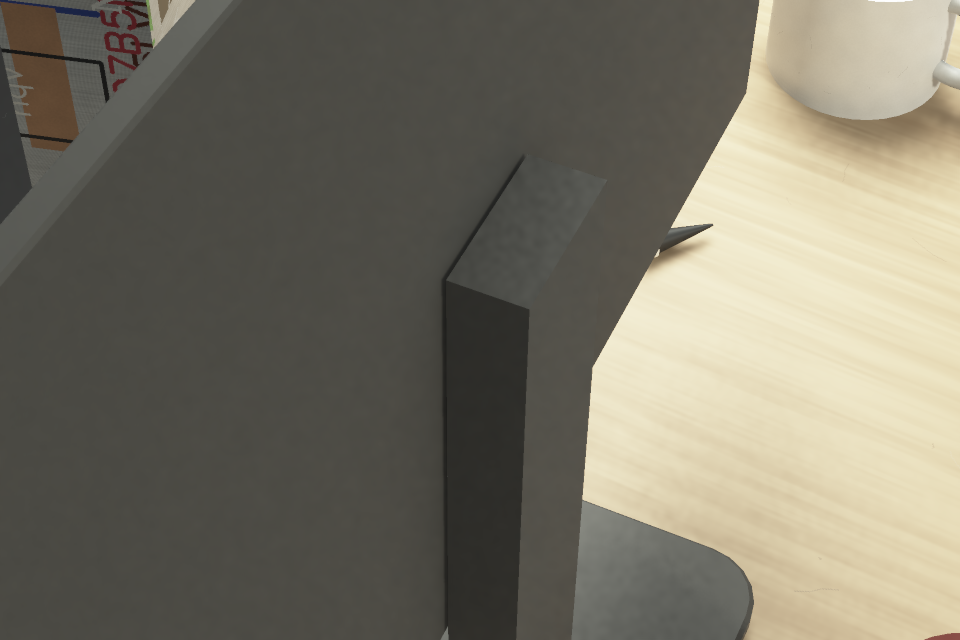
The range from the camera to the spot at (946,475) is 86 centimetres.
Comparing how far the spot at (309,93) and the spot at (819,16) are from the camera, the nearer is the spot at (309,93).
Between the spot at (819,16) and the spot at (946,475), the distance is 24 centimetres.
The z-distance from the camera to the spot at (132,39) is 66 centimetres.
